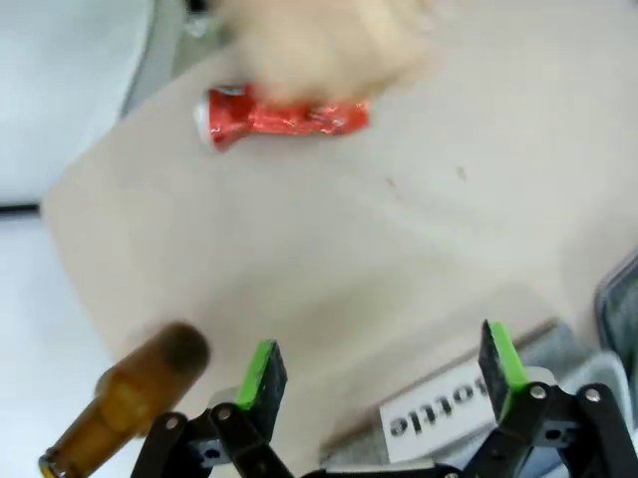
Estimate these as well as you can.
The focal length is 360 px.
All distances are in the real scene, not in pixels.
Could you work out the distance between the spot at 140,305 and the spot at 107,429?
158 millimeters
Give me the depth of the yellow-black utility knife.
Not in the image
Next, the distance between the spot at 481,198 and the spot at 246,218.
197 millimeters
